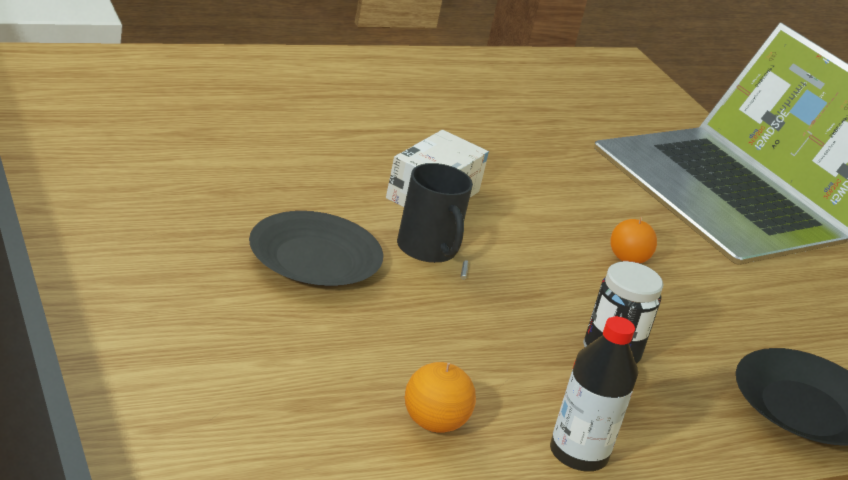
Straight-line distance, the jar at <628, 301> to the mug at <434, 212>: 0.28 m.
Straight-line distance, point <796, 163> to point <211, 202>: 0.90 m.
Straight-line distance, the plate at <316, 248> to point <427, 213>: 0.15 m.
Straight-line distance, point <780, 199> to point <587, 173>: 0.29 m.
